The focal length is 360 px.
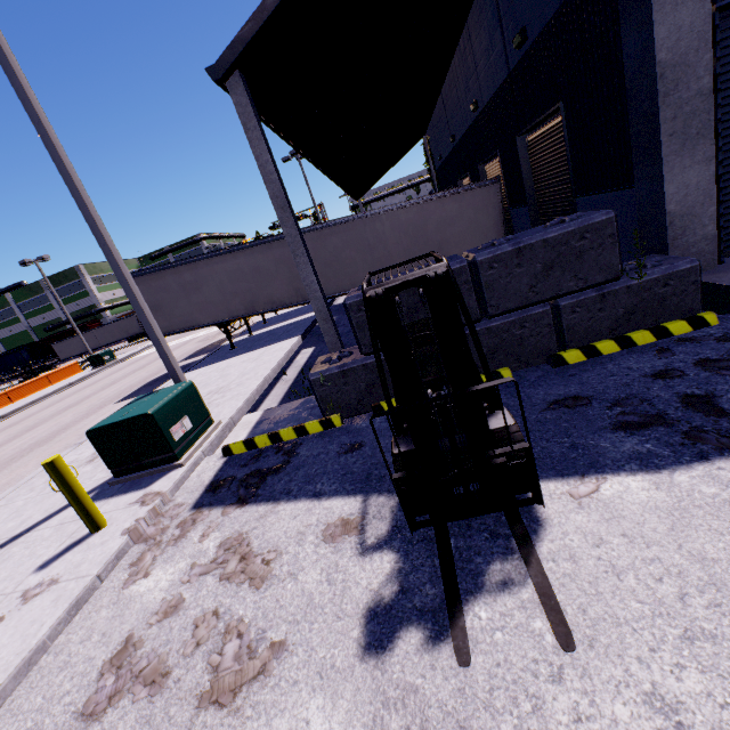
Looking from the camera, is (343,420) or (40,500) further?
(40,500)

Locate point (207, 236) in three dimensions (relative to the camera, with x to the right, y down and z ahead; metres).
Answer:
(-33.49, -27.20, 77.38)

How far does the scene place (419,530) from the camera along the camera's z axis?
11.1 ft

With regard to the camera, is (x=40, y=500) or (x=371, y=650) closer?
(x=371, y=650)

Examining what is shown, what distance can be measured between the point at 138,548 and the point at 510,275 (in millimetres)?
6186

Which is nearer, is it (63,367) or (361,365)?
(361,365)

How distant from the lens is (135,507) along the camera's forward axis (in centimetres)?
537

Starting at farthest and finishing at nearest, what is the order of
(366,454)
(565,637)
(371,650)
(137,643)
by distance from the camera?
1. (366,454)
2. (137,643)
3. (371,650)
4. (565,637)

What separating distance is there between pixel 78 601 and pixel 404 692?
3.76m

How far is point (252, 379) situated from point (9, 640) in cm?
681

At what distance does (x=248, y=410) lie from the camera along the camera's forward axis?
27.8 feet

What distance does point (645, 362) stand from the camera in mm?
4727

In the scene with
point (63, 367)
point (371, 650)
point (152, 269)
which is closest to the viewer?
point (371, 650)

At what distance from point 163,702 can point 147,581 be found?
158cm

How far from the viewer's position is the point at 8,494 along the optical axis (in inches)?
307

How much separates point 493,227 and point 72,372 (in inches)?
1399

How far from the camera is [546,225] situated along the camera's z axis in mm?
5453

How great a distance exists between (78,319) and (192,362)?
66869 mm

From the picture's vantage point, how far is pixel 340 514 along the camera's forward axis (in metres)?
3.95

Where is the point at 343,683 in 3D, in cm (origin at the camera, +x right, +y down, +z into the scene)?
(-14, 211, 241)

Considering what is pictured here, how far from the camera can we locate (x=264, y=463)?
18.4 ft

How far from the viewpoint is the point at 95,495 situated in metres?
6.24

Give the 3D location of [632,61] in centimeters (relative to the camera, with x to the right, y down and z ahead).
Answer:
(393, -447, 536)
